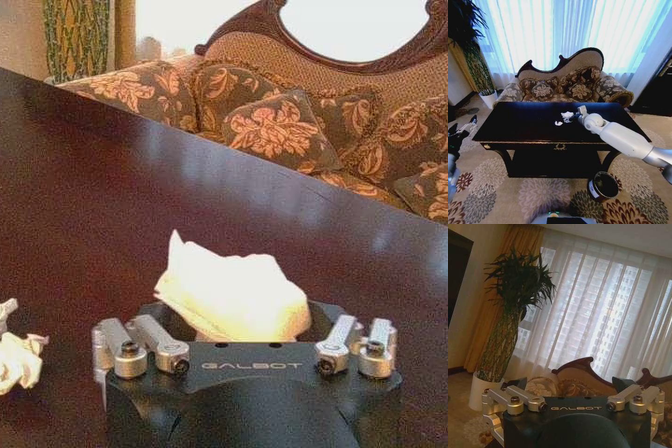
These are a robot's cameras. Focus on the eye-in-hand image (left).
Estimate the camera's range to point x=282, y=181. A rough figure will do.
~14 inches
Estimate the camera's range to point x=396, y=34. A rough figure will do.
~52 inches
Estimate the camera's range to point x=407, y=82. A rough figure will do.
~51 inches
Estimate the camera's range to point x=306, y=140. A rough figure will do.
~45 inches
Estimate the camera's range to point x=431, y=108. A rough figure will do.
~44 inches
Estimate the camera's range to point x=328, y=127. A rough figure will do.
~49 inches
I want to know how far point x=106, y=204 is from the camera. A rough figure will do.
~12 inches
